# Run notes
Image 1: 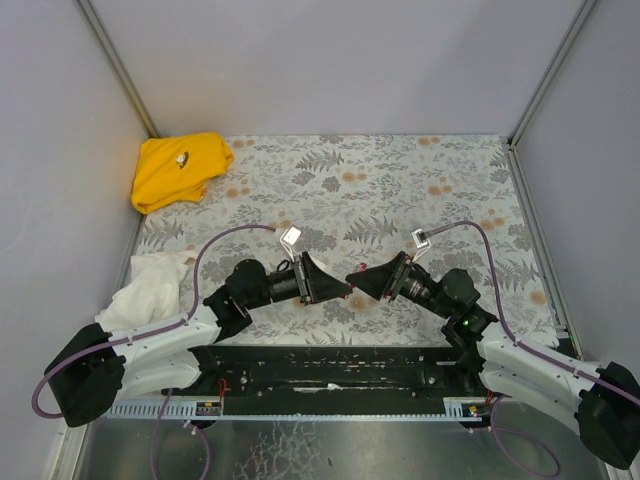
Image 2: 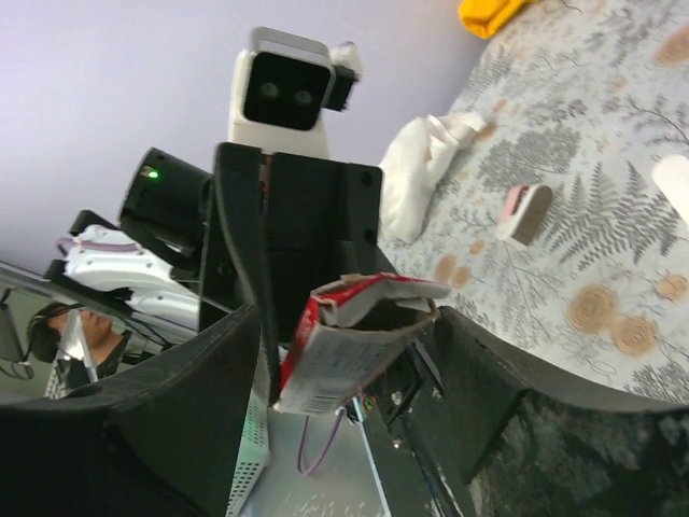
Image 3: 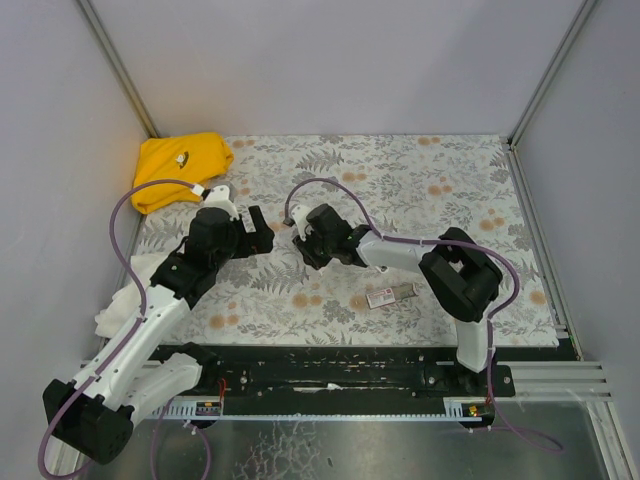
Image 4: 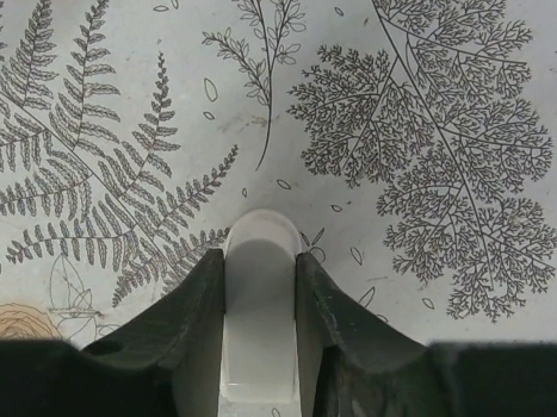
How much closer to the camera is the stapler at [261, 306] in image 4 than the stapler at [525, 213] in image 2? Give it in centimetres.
25.8 centimeters
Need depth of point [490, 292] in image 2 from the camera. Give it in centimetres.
43.1 centimeters
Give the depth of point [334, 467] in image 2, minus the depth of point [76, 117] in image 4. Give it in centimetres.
38.2 centimeters
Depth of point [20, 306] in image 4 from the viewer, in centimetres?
18.1 centimeters
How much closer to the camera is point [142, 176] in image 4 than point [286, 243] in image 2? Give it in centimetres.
4.9 centimeters
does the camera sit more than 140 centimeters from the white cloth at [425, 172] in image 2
no
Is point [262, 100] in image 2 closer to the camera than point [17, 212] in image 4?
no
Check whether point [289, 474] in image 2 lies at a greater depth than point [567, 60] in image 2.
yes
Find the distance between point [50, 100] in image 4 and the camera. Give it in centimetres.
17.0 centimeters
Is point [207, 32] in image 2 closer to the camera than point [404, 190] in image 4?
no
